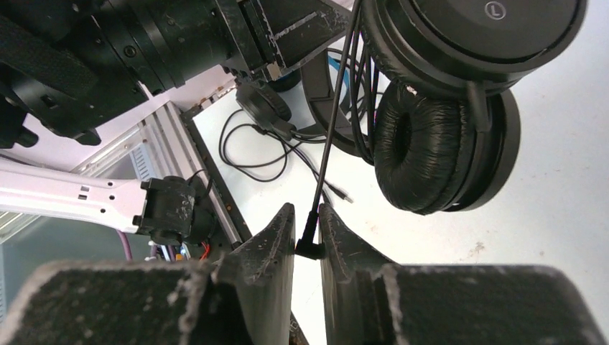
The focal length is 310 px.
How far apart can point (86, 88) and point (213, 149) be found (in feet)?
1.469

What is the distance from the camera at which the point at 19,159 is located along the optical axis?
0.604 meters

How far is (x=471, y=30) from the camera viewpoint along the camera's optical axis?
0.400 feet

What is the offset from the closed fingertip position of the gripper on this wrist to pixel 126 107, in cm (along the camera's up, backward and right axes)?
(5.6, -2.8, -10.4)

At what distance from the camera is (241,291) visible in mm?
43

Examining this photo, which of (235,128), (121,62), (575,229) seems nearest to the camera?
(121,62)

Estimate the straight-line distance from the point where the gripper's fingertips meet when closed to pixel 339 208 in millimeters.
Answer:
342

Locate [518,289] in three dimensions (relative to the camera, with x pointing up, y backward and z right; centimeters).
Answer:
(-1.2, -3.2, 2.2)

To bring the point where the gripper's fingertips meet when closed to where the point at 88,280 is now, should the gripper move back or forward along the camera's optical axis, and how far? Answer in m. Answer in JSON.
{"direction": "back", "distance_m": 0.116}

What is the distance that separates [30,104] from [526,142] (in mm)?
540

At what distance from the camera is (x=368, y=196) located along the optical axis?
1.569 ft

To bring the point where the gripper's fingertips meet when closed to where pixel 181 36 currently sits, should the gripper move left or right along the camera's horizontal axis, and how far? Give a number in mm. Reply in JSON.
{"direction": "left", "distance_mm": 68}

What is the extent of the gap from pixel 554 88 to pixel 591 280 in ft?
0.906

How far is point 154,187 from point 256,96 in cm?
20.8

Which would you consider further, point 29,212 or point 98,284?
point 29,212

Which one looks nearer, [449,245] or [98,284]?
[98,284]

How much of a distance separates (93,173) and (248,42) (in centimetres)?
64.7

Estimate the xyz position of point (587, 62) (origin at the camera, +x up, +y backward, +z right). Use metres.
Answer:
(0.166, -0.462, 0.423)

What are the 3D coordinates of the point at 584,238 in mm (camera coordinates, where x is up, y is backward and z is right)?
(-82, -383, 348)

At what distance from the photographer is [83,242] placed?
0.601 meters

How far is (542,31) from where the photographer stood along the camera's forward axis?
125 mm

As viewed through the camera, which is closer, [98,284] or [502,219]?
[98,284]

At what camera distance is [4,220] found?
67.7 centimetres

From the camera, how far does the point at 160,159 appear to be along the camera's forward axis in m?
0.619

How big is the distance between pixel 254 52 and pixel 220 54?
2.4 centimetres

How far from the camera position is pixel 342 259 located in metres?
0.081

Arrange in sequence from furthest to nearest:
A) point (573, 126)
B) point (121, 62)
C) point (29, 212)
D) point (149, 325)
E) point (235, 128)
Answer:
point (235, 128), point (573, 126), point (29, 212), point (121, 62), point (149, 325)
